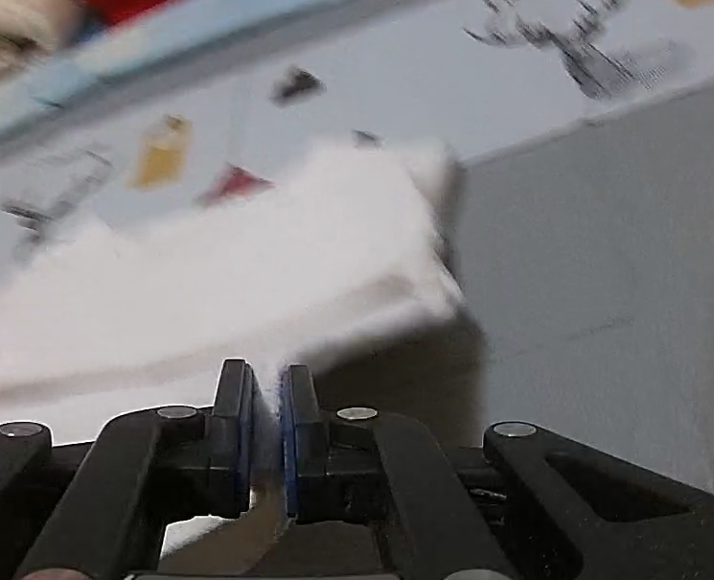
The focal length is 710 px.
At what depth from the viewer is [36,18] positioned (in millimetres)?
1066

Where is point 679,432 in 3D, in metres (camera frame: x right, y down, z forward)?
(0.184, 0.084, 0.376)

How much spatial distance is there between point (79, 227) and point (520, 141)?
491 mm

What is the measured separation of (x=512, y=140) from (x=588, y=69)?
0.385 ft

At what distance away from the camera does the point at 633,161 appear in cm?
53.3

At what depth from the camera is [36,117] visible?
102.2 centimetres

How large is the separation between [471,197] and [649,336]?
206 mm

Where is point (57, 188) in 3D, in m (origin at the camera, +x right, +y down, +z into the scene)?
(-0.381, -0.126, 0.854)

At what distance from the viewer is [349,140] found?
0.693 meters

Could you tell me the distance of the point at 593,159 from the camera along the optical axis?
0.550 m

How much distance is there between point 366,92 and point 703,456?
519mm

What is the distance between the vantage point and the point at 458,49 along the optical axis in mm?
729

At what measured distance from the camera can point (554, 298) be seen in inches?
18.83

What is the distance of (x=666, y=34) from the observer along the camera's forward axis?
619mm

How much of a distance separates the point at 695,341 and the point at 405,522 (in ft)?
1.292

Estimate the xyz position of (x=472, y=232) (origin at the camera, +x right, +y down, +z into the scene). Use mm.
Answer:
(90, -43, 550)

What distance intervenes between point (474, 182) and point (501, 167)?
1.05 inches

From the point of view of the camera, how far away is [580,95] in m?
0.609
